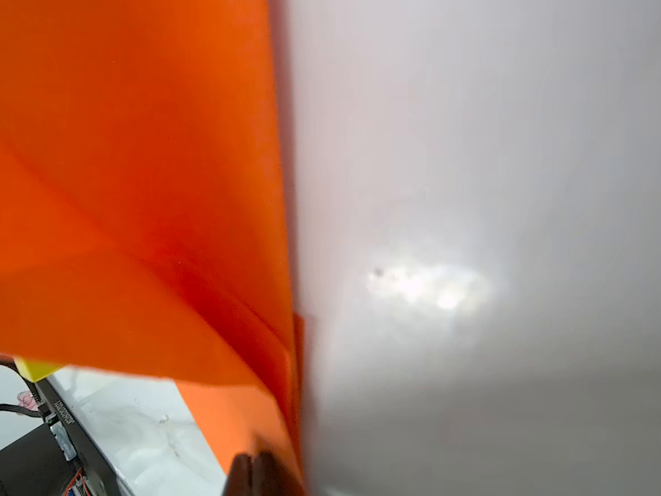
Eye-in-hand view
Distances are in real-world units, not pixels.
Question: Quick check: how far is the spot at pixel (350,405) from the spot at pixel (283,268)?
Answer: 2.6 cm

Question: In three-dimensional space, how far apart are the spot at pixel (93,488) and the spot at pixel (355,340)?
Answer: 39.0 cm

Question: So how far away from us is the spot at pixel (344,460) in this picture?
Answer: 7.3 cm

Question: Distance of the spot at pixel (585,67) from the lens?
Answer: 3.6 cm

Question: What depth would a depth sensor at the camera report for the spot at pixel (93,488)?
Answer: 31.0 cm

